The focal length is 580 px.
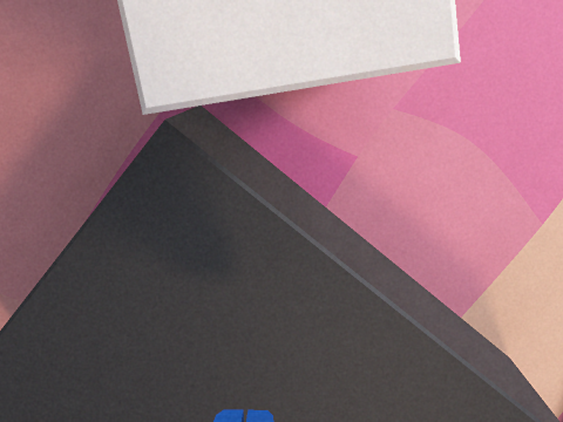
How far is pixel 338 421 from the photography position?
132mm

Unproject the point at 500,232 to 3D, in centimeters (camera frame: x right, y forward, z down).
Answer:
(6.7, 17.5, 0.7)

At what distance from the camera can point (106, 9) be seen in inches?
6.32

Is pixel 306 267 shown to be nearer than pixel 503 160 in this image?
Yes

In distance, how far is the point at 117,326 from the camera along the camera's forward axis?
126 millimetres

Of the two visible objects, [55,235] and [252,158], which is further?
[55,235]

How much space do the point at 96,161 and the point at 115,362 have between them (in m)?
0.07

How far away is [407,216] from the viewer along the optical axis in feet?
0.57

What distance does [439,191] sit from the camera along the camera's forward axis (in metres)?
0.17

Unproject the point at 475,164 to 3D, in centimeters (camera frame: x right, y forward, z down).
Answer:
(5.8, 17.0, -1.4)

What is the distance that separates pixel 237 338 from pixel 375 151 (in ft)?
0.24

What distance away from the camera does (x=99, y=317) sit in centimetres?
12.6

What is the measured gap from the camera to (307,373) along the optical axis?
129mm

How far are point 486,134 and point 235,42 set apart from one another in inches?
4.64

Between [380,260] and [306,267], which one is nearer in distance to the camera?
[306,267]

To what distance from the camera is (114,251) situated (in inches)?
4.81

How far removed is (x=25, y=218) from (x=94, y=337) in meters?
0.07

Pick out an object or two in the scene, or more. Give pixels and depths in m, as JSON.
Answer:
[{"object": "box", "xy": [231, 311], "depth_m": 0.125}]
